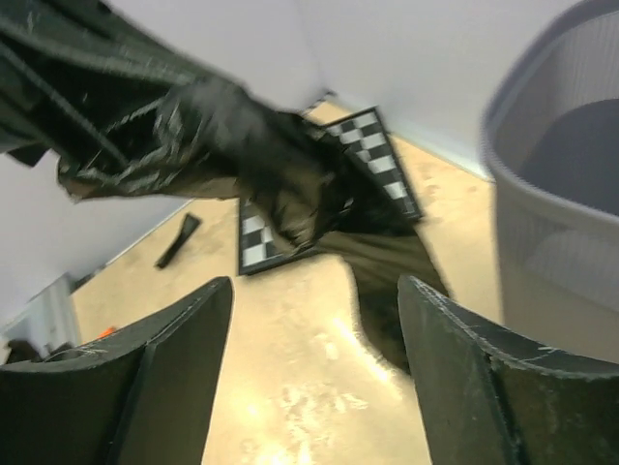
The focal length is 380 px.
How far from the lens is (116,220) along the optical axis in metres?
0.83

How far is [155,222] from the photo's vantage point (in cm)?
88.2

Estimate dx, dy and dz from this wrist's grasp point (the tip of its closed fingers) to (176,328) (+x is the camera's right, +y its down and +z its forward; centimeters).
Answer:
(-3.3, 0.4, -5.6)

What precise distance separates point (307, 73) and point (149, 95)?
0.79 meters

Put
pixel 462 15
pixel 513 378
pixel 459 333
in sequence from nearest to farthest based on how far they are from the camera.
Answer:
pixel 513 378 → pixel 459 333 → pixel 462 15

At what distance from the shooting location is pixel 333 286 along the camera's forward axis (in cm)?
58.1

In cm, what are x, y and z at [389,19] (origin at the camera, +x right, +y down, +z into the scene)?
(11.6, -35.0, 60.5)

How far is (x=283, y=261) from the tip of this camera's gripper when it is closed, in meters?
0.48

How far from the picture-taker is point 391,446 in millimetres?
428

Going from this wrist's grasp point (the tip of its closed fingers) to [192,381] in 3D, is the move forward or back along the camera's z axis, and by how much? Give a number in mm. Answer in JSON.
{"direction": "back", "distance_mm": 45}

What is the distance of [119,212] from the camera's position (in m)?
0.82

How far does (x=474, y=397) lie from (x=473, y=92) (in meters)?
0.58

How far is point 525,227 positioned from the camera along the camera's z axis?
9.93 inches

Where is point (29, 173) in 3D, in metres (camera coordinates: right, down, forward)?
(-0.526, -0.118, 0.686)

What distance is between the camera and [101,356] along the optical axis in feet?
0.23

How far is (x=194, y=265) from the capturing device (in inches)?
27.96

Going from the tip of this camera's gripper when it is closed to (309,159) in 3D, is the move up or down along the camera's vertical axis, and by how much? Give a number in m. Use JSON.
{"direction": "up", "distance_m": 0.058}

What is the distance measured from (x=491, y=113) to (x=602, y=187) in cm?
24.9

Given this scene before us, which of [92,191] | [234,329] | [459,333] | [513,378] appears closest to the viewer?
[513,378]

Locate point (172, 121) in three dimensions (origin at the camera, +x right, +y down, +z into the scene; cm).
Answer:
(-7.0, -5.7, 18.4)

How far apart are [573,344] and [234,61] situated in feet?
2.50

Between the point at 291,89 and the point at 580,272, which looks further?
the point at 291,89

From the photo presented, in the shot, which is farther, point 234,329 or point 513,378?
point 234,329

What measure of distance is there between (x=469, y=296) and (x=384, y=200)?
1.095ft

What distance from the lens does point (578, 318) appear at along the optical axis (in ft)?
0.98

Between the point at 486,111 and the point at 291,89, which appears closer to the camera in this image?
the point at 486,111

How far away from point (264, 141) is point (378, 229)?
0.09 metres
